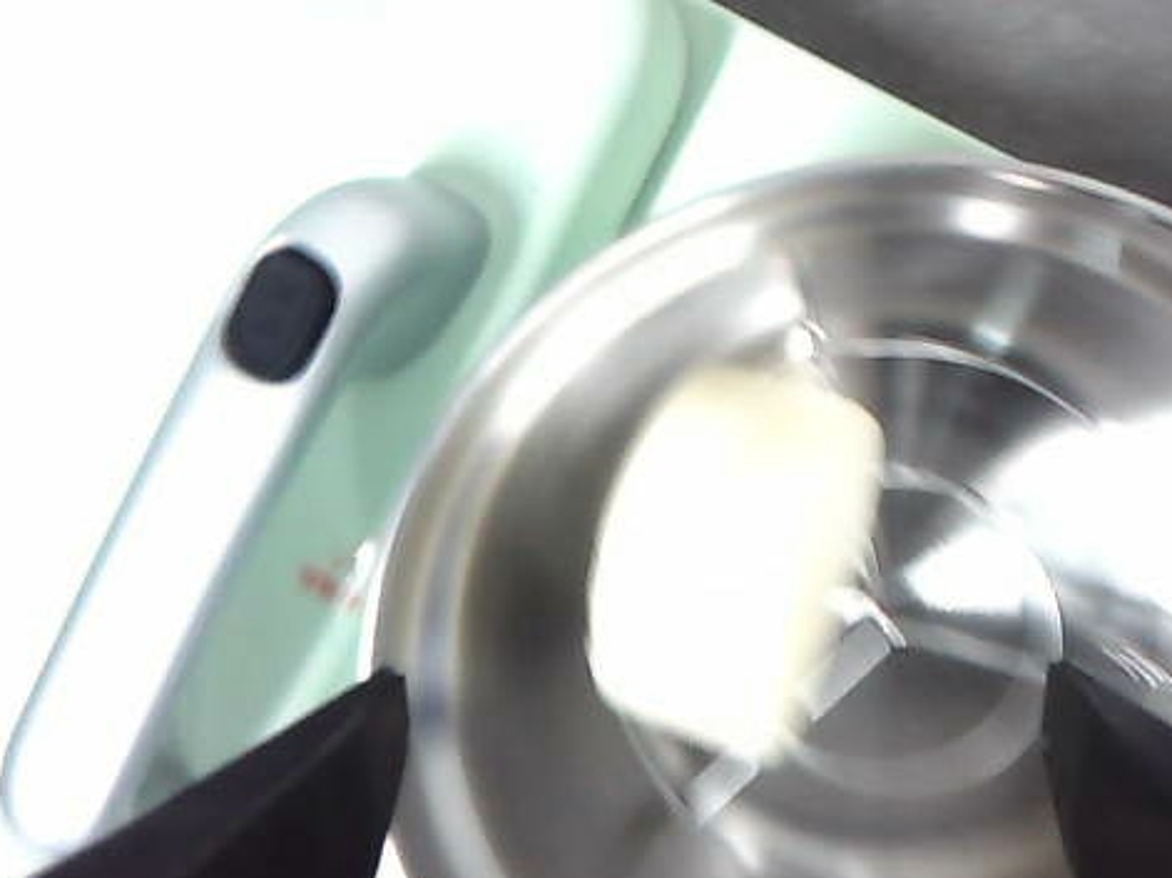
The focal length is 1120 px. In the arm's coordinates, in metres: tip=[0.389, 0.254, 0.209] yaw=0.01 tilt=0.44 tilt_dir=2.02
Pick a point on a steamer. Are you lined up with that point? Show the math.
Steamer: pixel (904, 615)
Going straight down, the gripper lands at: (798, 627)
Offset right in the picture ~ 0.016 m
Offset up in the picture ~ -0.001 m
Picture right, in the arm's axes = (cos(yaw), sin(yaw)) = (cos(0.01), sin(0.01)) = (1.000, 0.010)
Picture up, in the arm's axes = (-sin(yaw), cos(yaw)) = (-0.010, 1.000)
Move = offset right * picture right + offset up * picture up = 0.016 * (1.000, 0.010) + (-0.001) * (-0.010, 1.000) = (0.016, -0.001) m
Target = tip + move = (0.389, 0.254) + (0.016, -0.001) = (0.405, 0.253) m
Length of the move = sqrt(0.016**2 + (-0.001)**2) = 0.016 m
Lined up (within 0.02 m)? 0.016 < 0.02, so yes
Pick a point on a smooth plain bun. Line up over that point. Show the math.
Smooth plain bun: pixel (730, 550)
Going straight down, the gripper lands at: (798, 627)
Offset right in the picture ~ -0.010 m
Offset up in the picture ~ 0.012 m
Picture right, in the arm's axes = (cos(yaw), sin(yaw)) = (cos(0.01), sin(0.01)) = (1.000, 0.010)
Picture up, in the arm's axes = (-sin(yaw), cos(yaw)) = (-0.010, 1.000)
Move = offset right * picture right + offset up * picture up = -0.010 * (1.000, 0.010) + 0.012 * (-0.010, 1.000) = (-0.010, 0.012) m
Target = tip + move = (0.389, 0.254) + (-0.010, 0.012) = (0.379, 0.266) m
Length of the move = sqrt((-0.010)**2 + 0.012**2) = 0.016 m
Lined up before moving (within 0.02 m)? 0.016 < 0.02, so yes
